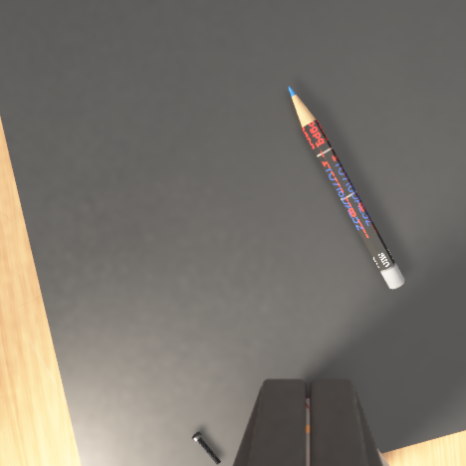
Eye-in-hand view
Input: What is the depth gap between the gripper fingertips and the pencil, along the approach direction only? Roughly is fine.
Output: 218 mm.
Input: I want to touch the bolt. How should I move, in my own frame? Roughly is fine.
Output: Left by 59 mm, down by 124 mm, forward by 189 mm.
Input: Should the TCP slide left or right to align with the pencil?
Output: Right.
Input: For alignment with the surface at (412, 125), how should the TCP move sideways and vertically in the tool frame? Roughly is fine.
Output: Right by 63 mm, up by 57 mm.
